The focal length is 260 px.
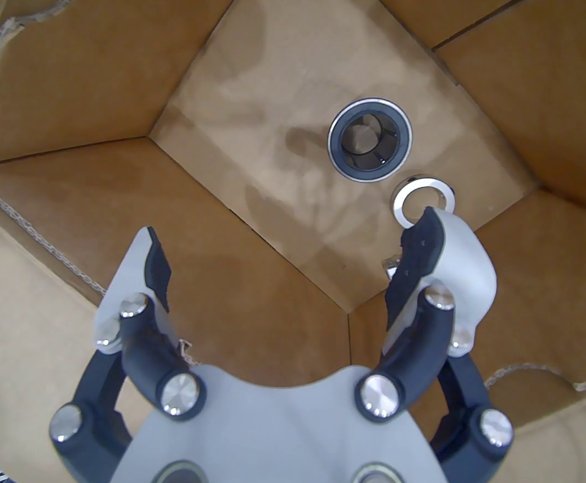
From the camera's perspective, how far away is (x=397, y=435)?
56 millimetres

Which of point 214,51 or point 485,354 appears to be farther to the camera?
point 214,51

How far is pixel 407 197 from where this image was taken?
23.6 centimetres

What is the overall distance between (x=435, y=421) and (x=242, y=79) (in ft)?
0.944

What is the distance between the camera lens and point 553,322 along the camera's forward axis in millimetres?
144

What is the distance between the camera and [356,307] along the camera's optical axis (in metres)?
0.306

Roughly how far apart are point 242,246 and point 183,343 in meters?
0.111

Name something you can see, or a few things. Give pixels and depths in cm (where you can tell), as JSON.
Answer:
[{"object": "black-and-steel bearing", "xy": [369, 138], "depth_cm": 20.7}, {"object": "small silver ring", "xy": [423, 199]}]

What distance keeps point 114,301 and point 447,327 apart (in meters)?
0.104

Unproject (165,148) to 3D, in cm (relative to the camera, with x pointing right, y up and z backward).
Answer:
(-13.0, 9.3, -25.2)

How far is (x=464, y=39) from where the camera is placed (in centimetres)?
13.2

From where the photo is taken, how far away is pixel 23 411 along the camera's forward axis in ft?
0.445

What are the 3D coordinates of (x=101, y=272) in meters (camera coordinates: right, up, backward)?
(-0.108, -0.018, -0.144)

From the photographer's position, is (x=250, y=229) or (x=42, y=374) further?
(x=250, y=229)

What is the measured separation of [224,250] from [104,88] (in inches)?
5.72

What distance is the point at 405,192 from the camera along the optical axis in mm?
221

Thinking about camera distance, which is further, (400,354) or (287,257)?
(287,257)

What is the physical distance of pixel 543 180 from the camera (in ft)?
0.643
